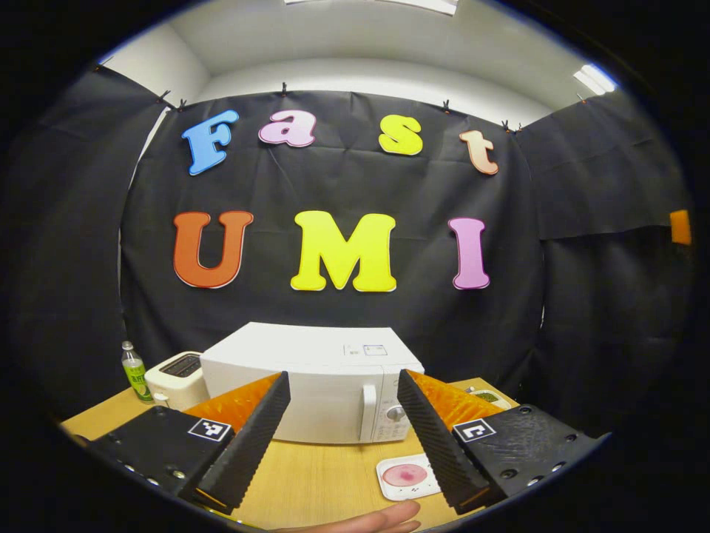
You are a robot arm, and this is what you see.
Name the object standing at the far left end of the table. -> It is a bottle with a green label.
please estimate depth for the white toaster seen at [174, 377] -> 31.7 cm
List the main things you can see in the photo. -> Microwave, toaster, bottle, colourful letters, black curtain, table, hand
Find the depth of the handle seen at [367, 412]. -> 31.2 cm
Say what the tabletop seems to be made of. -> The tabletop seems to be made of wood.
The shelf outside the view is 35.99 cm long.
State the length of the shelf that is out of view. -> 35.99 cm
